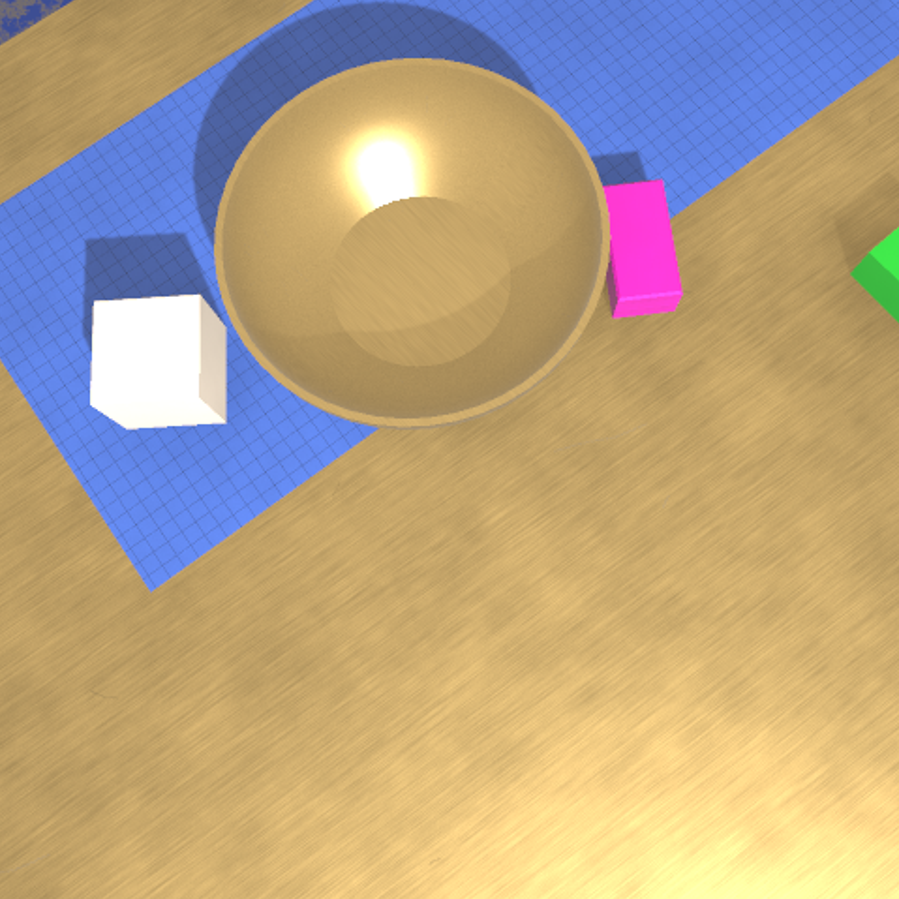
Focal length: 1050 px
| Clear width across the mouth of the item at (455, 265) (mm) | 192 millimetres |
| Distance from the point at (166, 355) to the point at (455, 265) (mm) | 167 millimetres |
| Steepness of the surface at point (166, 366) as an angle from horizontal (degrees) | 0° |
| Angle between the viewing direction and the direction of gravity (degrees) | 12° |
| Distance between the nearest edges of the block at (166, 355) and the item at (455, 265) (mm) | 15 millimetres |
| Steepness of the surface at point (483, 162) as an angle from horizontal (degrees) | 43° |
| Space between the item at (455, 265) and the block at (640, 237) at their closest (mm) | 18 millimetres |
